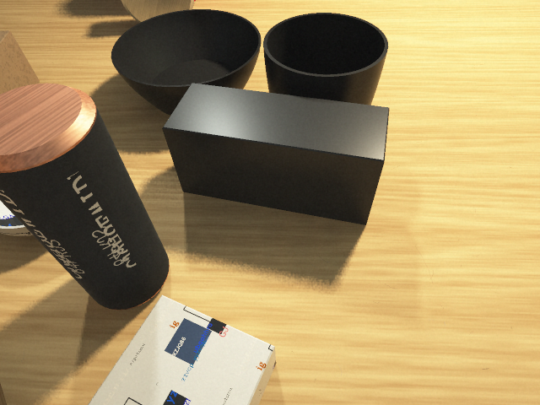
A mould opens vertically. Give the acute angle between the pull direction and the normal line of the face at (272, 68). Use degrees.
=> 88 degrees
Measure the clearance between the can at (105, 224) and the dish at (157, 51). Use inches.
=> 4.6 in
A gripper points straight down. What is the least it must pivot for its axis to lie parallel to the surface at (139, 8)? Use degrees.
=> 0 degrees
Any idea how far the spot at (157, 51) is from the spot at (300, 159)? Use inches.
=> 9.7 in
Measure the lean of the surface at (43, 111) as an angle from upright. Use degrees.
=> 90 degrees
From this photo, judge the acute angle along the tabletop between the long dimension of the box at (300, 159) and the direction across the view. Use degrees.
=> 14 degrees
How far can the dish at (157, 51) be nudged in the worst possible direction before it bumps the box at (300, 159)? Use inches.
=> 0.8 in
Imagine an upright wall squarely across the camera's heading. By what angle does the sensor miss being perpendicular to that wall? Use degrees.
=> 39 degrees
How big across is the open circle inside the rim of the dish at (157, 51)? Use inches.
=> 5.2 in
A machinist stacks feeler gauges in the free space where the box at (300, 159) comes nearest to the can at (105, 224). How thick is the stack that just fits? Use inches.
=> 2.0 in
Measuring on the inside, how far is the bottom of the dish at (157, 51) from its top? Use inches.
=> 1.7 in
